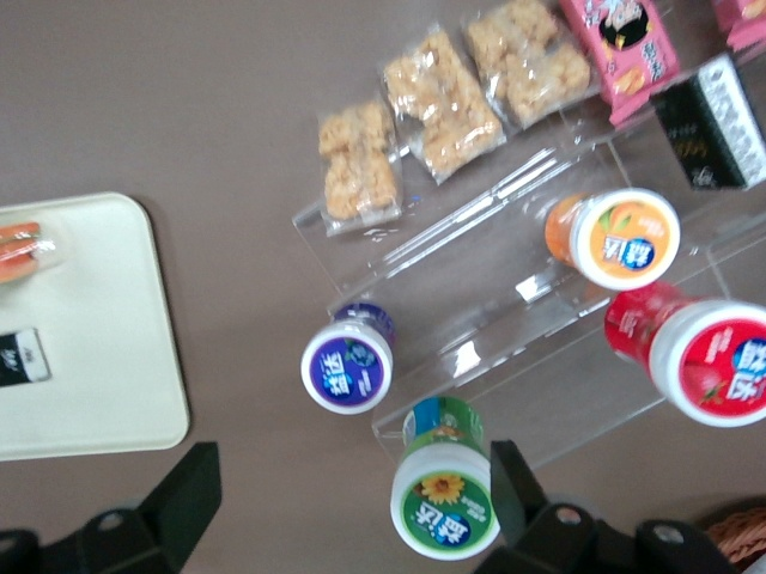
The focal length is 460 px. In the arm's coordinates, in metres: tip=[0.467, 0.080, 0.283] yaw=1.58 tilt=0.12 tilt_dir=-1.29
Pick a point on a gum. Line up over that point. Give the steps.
Gum: at (445, 504)
Spot straight below the gripper: (413, 295)
Offset right in the image ≈ 0.029 m
Offset up in the image ≈ -0.060 m
Image right, in the arm's axes = (cos(yaw), sin(yaw)) = (cos(1.58), sin(1.58)) = (-0.009, 1.000)
Image up, in the arm's axes = (-sin(yaw), cos(yaw)) = (-1.000, -0.009)
Move = offset right * image right + offset up * image up = 0.029 * (-0.009, 1.000) + (-0.060) * (-1.000, -0.009) = (0.060, 0.030) m
Goal = tip + move = (0.467, 0.080) + (0.060, 0.030) = (0.527, 0.110) m
Length of the move = sqrt(0.060^2 + 0.030^2) = 0.067 m
Lined up already (within 0.02 m)? 0.067 >= 0.02, so no
